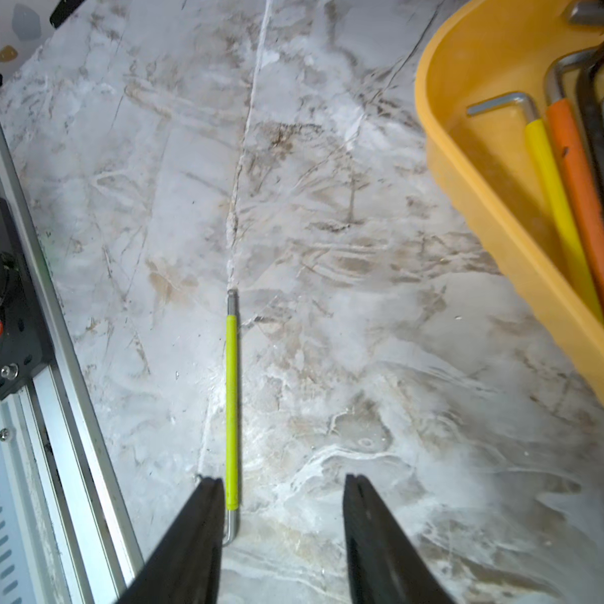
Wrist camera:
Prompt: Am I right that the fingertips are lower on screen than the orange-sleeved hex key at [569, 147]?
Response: yes

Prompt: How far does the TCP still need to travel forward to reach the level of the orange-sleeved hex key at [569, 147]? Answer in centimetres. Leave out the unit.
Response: 15.4

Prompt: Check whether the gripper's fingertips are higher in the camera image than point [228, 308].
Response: no

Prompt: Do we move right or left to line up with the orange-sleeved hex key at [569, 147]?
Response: right

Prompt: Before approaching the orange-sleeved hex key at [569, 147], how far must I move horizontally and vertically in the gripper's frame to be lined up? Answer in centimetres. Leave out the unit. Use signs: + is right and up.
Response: [16.5, 7.3]

